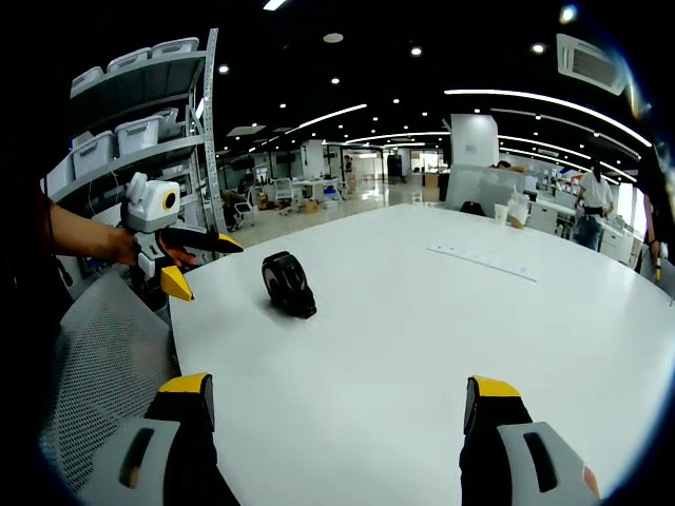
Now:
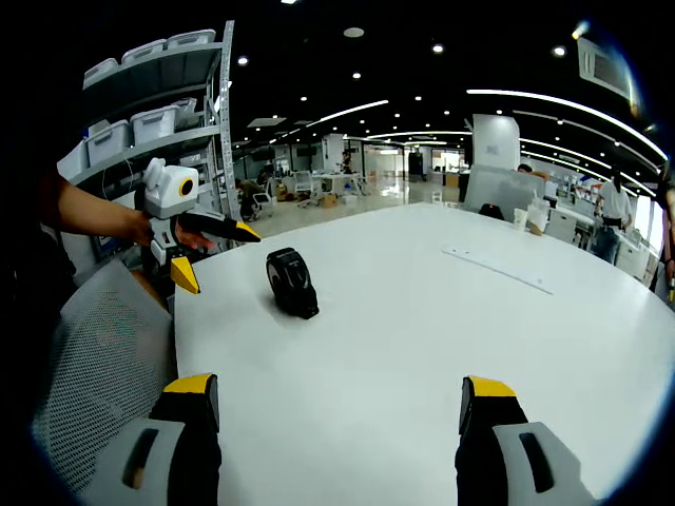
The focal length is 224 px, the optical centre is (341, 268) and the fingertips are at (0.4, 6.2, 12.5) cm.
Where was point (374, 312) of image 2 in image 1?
[370, 309]
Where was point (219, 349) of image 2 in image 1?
[218, 353]
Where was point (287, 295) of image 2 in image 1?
[284, 298]
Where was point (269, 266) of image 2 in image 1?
[265, 270]
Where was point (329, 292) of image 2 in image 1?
[323, 294]
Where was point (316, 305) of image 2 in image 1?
[314, 305]
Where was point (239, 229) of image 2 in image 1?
[222, 240]
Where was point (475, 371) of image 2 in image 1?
[477, 372]
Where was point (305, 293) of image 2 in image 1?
[302, 294]
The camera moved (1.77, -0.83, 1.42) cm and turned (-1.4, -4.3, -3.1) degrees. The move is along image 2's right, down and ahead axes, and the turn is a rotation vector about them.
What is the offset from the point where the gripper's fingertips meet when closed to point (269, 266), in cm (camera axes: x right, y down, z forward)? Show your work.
Match in image 1: (265, 270)
Lens distortion: small
With the camera's turn undone = (265, 270) rotated by (1.4, 4.3, 3.1) degrees = (283, 261)
Shift in x = 283 - 269 = 14 px
Pixels from centre = 283 - 341 = -58 px
Depth = (focal length · move right - pixels from centre · move ahead) / shift = (224 · 1.77 - (-58) · 1.42) / 14 = (396.48 - (-82.36)) / 14 = 478.84 / 14 = 34.2 cm
Right of the camera ≈ -11.3 cm
Down from the camera ≈ -0.4 cm
From the fingertips = (right, down, depth) - fingertips = (-11.3, -0.4, 34.2) - (0.4, 6.2, 12.5) = (-11.7, -6.6, 21.7) cm
Between the fingers? no
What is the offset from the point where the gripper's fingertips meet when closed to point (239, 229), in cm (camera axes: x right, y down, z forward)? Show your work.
Match in image 1: (222, 240)
Lens distortion: too large to triangulate
Depth by eye ≈ 27.9 cm
Right of the camera ≈ -13.8 cm
Down from the camera ≈ -5.4 cm
From the fingertips = (right, down, depth) - fingertips = (-13.8, -5.4, 27.9) - (0.4, 6.2, 12.5) = (-14.2, -11.6, 15.4) cm
Between the fingers? no
